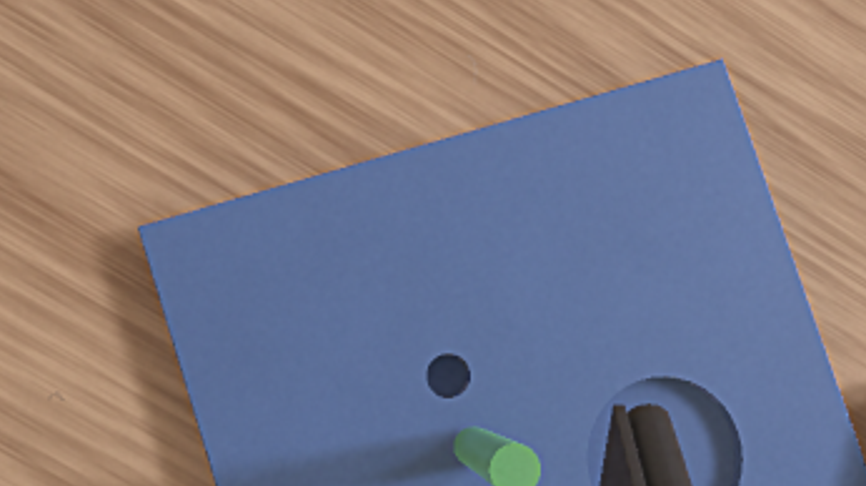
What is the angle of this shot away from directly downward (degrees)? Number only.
11
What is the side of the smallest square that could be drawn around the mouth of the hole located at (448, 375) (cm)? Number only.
1
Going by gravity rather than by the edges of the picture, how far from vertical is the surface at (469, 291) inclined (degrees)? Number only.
90
